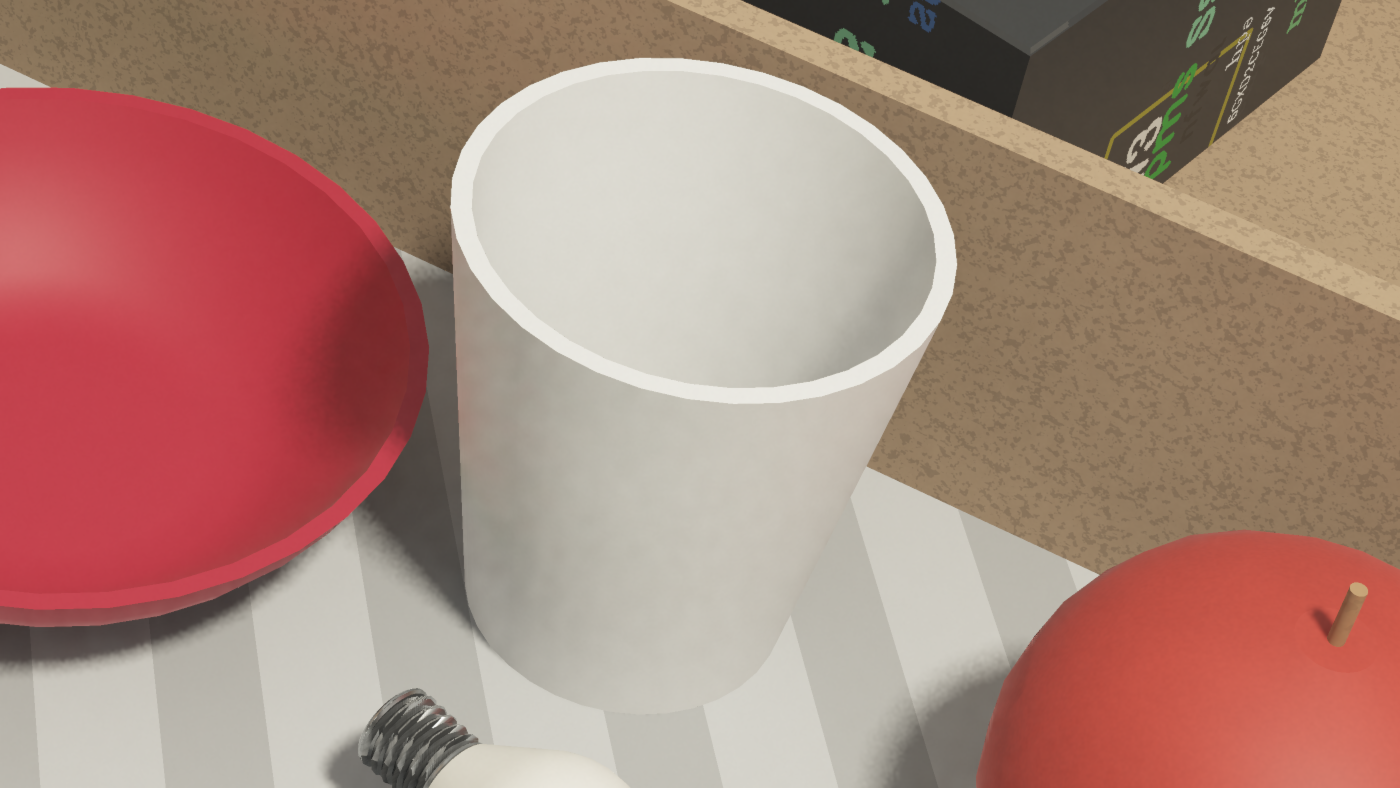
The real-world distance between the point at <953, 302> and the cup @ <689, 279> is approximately 4.3 centimetres.
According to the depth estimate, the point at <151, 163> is 54.6 centimetres from the camera.
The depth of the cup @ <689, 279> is 51.6 centimetres.
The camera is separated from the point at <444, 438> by 54.3 centimetres.
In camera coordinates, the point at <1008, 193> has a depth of 50.6 centimetres.
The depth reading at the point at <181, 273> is 54.6 centimetres.
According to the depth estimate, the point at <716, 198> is 50.7 centimetres from the camera.
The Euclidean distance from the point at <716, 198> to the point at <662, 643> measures 7.0 centimetres.
